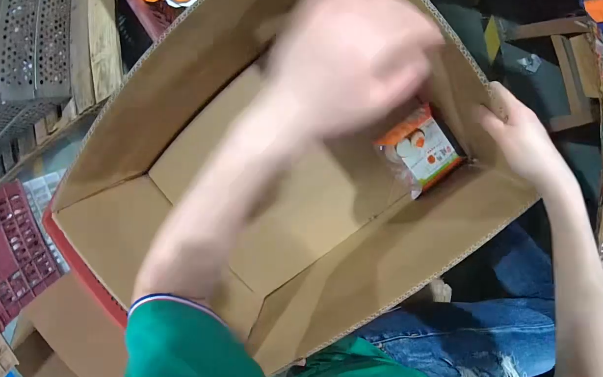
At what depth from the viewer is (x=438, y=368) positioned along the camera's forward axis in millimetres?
332

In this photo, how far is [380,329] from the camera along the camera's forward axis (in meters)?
0.412

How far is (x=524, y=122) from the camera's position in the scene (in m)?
0.234

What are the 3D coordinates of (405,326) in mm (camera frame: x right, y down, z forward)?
(156, 207, 406)

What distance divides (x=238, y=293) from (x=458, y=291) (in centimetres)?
42.8

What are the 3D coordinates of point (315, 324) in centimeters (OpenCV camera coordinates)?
(1.6, 17.7, 36.8)

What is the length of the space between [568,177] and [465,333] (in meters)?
0.278

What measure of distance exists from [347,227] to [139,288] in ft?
1.292

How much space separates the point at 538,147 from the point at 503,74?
1.874 ft

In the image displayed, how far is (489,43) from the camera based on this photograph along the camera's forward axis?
1.975 ft

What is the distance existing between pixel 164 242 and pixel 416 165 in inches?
14.86

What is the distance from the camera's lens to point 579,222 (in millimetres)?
192

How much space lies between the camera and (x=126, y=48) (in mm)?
718

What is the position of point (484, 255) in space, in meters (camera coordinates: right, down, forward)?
(0.340, 0.119, 0.480)

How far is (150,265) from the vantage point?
0.804ft

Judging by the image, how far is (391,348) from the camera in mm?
379

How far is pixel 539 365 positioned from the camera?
0.297 metres
